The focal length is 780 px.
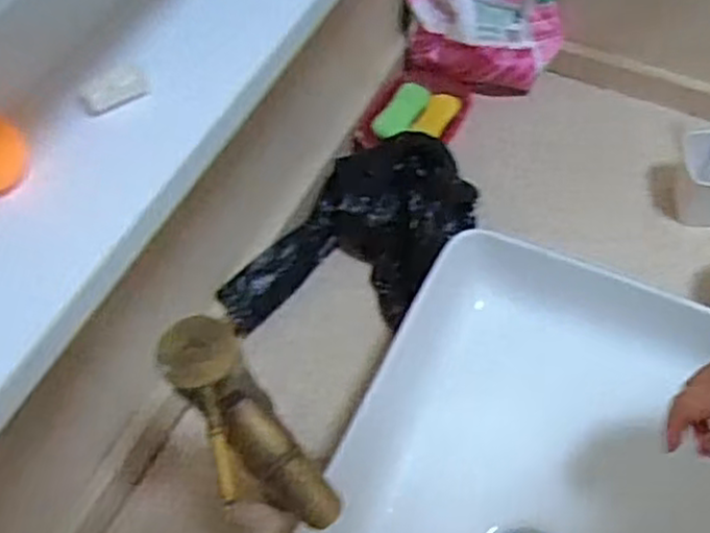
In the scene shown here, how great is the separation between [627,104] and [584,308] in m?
0.331

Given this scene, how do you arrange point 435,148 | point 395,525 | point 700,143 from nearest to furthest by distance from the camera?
point 395,525 → point 700,143 → point 435,148

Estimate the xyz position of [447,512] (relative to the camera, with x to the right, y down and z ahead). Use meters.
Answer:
(0.080, 0.206, 0.663)

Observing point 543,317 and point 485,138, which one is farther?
point 485,138

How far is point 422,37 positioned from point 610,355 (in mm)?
428

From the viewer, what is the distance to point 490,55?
0.847 meters

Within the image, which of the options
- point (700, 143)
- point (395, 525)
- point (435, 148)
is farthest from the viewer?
point (435, 148)

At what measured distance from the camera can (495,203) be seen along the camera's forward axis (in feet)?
2.760

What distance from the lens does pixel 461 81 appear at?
0.905 meters

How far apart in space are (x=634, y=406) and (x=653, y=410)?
17 mm

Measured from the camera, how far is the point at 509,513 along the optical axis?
2.187 ft

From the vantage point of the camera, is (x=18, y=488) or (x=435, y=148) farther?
(x=435, y=148)

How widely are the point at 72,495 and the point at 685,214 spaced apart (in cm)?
64.4

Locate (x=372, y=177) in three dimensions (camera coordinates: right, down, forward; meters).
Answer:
(0.021, -0.091, 0.807)

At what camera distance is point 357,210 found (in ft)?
2.644

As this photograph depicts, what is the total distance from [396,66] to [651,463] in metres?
0.533

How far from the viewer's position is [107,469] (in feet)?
2.362

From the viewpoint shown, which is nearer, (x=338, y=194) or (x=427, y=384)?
(x=427, y=384)

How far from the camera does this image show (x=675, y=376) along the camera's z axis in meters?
0.676

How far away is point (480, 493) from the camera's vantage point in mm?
670

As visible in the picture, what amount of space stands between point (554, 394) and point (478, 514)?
12.4 centimetres

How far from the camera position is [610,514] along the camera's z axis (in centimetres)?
66.6

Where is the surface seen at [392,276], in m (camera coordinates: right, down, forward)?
(0.041, 0.010, 0.812)
